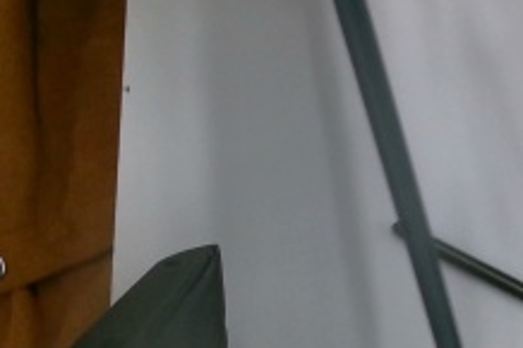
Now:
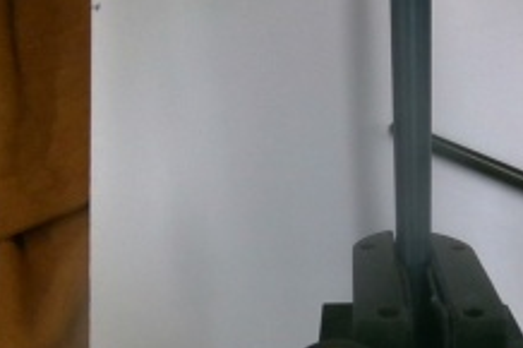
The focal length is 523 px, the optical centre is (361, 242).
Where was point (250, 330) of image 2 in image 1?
out of view
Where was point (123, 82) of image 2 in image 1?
[147, 163]
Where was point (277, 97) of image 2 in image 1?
[290, 189]
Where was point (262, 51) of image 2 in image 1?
[279, 145]
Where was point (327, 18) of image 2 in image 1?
[340, 119]
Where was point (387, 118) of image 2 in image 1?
[388, 218]
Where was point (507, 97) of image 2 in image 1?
[498, 206]
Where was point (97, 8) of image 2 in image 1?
[125, 90]
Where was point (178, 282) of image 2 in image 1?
out of view
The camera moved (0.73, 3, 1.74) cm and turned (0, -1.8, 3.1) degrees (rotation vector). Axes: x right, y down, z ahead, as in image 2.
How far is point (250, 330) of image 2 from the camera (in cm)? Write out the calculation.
Same point in image 1: out of view, so can't triangulate
Estimated depth ≈ 16.5 cm
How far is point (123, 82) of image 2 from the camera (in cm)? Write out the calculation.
Same point in image 1: (147, 163)
Lens distortion: small
With the camera's turn undone = (147, 163) rotated by (0, 1.8, -3.1) degrees = (162, 175)
Shift in y = 175 − 82 = 93 px
Pixels from centre = 175 − 242 = -67 px
Depth = (focal length × move down − pixels from centre × move ahead) ÷ shift = (523 × 3 − (-67) × 1.74) ÷ 93 = (1569 − (-116.58)) ÷ 93 = 1685.58 ÷ 93 = 18.1 cm
